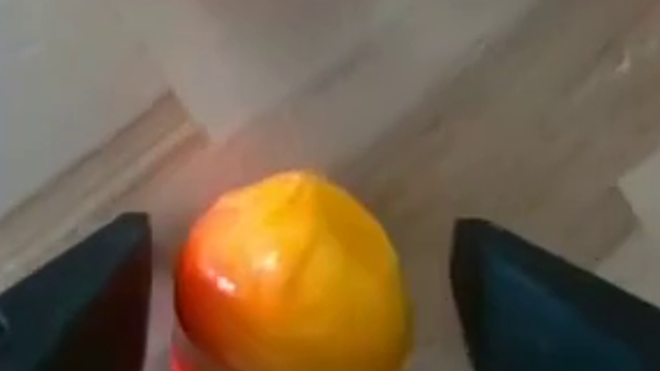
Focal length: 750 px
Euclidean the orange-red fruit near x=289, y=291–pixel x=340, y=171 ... 3.0 cm
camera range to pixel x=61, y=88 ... 10.0 cm
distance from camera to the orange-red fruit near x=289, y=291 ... 8.9 cm
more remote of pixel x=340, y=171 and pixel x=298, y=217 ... pixel x=340, y=171
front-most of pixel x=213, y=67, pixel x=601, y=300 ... pixel x=601, y=300
